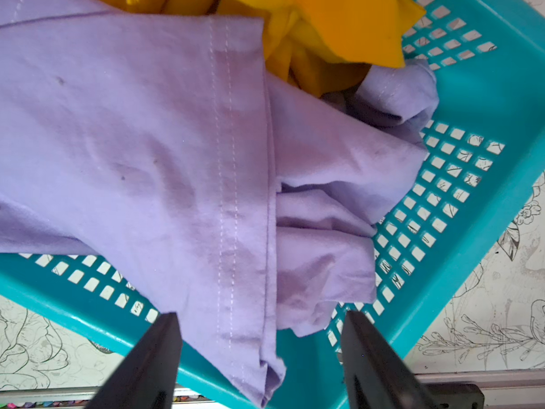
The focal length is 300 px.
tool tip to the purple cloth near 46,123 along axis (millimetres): 56
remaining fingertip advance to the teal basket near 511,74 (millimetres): 106
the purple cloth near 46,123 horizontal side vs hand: left
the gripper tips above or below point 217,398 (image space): above
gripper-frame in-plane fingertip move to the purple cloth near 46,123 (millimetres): left: 91, up: 44
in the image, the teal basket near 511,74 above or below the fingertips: above
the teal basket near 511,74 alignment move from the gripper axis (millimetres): right: 136, up: 53
